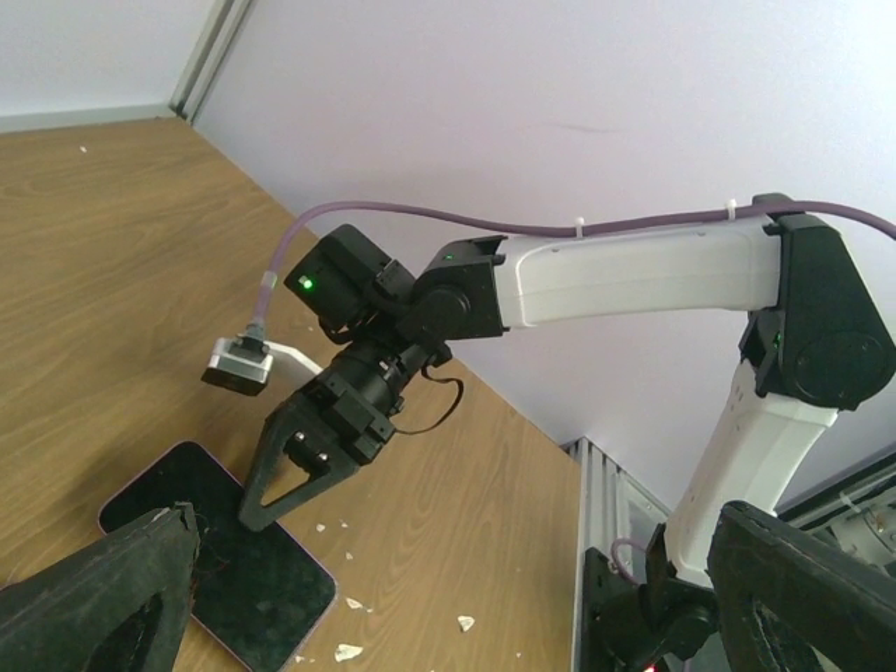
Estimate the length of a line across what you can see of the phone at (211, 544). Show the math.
Actual span ≈ 14.2 cm
Edges: (139, 475), (305, 635)
Apparent span = √((305 − 139)² + (635 − 475)²) = 231 px
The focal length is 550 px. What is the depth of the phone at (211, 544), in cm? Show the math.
Depth = focal length × actual span ÷ apparent span = 550 × 14.2 ÷ 231 = 33.8 cm
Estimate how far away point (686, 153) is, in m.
0.622
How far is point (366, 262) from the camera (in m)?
0.411
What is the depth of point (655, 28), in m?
0.577
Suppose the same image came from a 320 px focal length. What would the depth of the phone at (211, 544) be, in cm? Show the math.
Depth = focal length × actual span ÷ apparent span = 320 × 14.2 ÷ 231 = 19.7 cm
